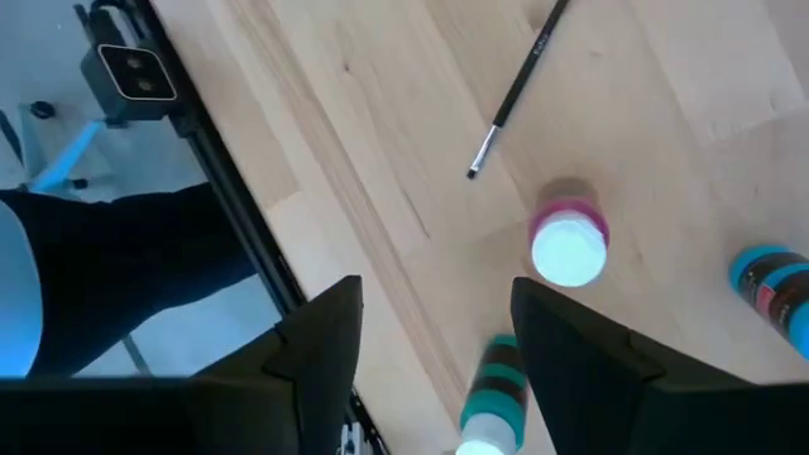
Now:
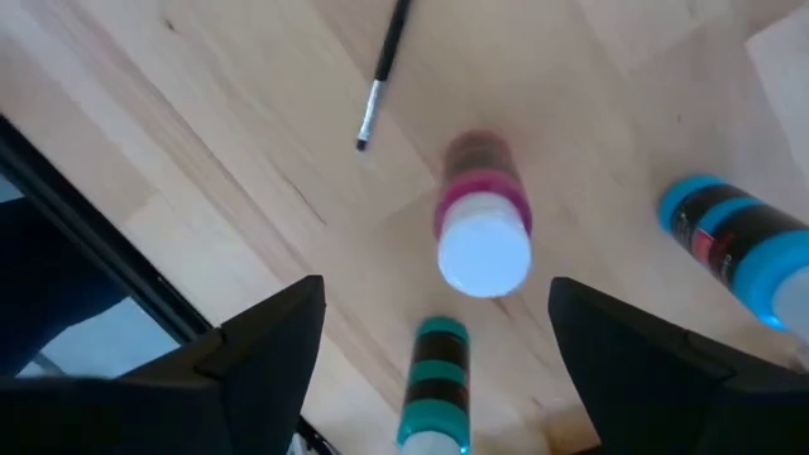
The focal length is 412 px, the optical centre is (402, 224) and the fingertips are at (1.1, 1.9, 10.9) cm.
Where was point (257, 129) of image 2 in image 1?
[391, 151]
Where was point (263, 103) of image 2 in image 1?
[401, 132]
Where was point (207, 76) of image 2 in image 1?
[365, 108]
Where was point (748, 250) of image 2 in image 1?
[806, 300]
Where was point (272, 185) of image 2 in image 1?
[392, 197]
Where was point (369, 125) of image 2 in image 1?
[481, 159]
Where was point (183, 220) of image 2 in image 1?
[315, 214]
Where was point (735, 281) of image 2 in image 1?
[790, 328]
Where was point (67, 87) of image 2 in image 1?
[264, 107]
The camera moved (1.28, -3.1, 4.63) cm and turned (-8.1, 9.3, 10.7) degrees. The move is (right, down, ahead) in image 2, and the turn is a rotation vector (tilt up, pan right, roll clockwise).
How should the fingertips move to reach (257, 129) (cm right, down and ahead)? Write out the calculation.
Same point in image 1: (391, 151)
Lens distortion: small
Without the rotation = (391, 151) rotated by (8.1, -9.3, -10.7) degrees = (302, 97)
Disparity in x = 302 - 257 = 45 px
Pixels from centre = 302 - 402 = -100 px
Depth = (focal length * move right - pixels from centre * move ahead) / disparity = (412 * 1.28 - (-100) * 4.63) / 45 = (527.36 - (-463)) / 45 = 990.36 / 45 = 22.0 cm
Right of the camera = (x - centre x) * depth / focal length = (257 - 402) * 22.0 / 412 = -7.7 cm
Down from the camera = (y - centre y) * depth / focal length = (129 - 224) * 22.0 / 412 = -5.1 cm
From the fingertips = (right, down, depth) - fingertips = (-7.7, -5.1, 22.0) - (1.1, 1.9, 10.9) = (-8.8, -7.0, 11.1) cm
Is that point where the fingertips would close? no
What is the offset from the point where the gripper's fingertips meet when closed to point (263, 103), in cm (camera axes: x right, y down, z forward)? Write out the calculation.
Same point in image 1: (401, 132)
Lens distortion: small
Without the rotation = (401, 132) rotated by (8.1, -9.3, -10.7) degrees = (308, 75)
Disparity in x = 308 - 263 = 45 px
Pixels from centre = 308 - 402 = -94 px
Depth = (focal length * move right - pixels from centre * move ahead) / disparity = (412 * 1.28 - (-94) * 4.63) / 45 = (527.36 - (-435.22)) / 45 = 962.58 / 45 = 21.4 cm
Right of the camera = (x - centre x) * depth / focal length = (263 - 402) * 21.4 / 412 = -7.2 cm
Down from the camera = (y - centre y) * depth / focal length = (103 - 224) * 21.4 / 412 = -6.3 cm
From the fingertips = (right, down, depth) - fingertips = (-7.2, -6.3, 21.4) - (1.1, 1.9, 10.9) = (-8.3, -8.2, 10.5) cm
Is that point where the fingertips would close? no
